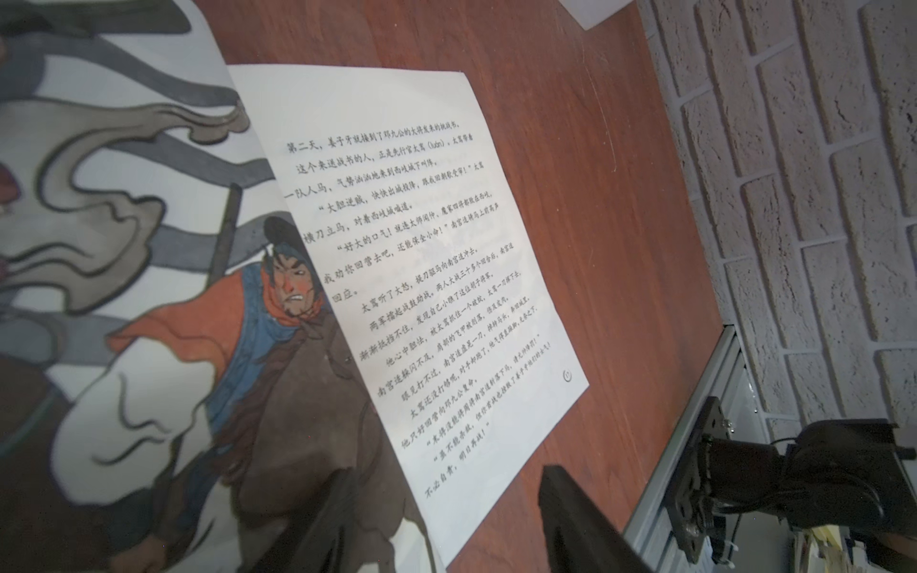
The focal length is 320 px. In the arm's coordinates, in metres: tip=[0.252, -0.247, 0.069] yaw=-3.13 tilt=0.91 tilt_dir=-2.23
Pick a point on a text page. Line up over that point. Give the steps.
Text page: pixel (421, 257)
Where the gripper would land: (384, 441)
Gap right in the picture ~ 0.024 m
Gap up in the picture ~ 0.080 m
Picture right, in the arm's axes = (cos(yaw), sin(yaw)) = (cos(-3.13), sin(-3.13)) = (-1.000, -0.012)
Picture up, in the arm's axes = (-sin(yaw), cos(yaw)) = (0.012, -1.000)
Move = gap right * picture right + gap up * picture up = 0.024 * (-1.000, -0.012) + 0.080 * (0.012, -1.000) = (-0.023, -0.080) m
Goal = tip + move = (0.252, -0.247) + (-0.023, -0.080) = (0.229, -0.327) m
Distance to move = sqrt((-0.023)**2 + (-0.080)**2) = 0.083 m
Already lined up (within 0.02 m)? 0.083 >= 0.02, so no
